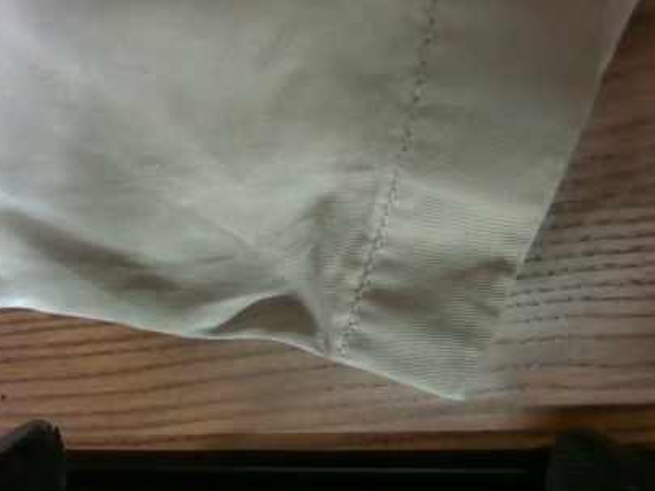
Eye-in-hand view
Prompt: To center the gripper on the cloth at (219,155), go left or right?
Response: left

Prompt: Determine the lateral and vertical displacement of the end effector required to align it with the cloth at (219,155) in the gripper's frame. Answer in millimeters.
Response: left 17 and up 47

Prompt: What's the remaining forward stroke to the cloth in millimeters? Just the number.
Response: 28

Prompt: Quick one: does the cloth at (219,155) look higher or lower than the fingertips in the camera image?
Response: higher

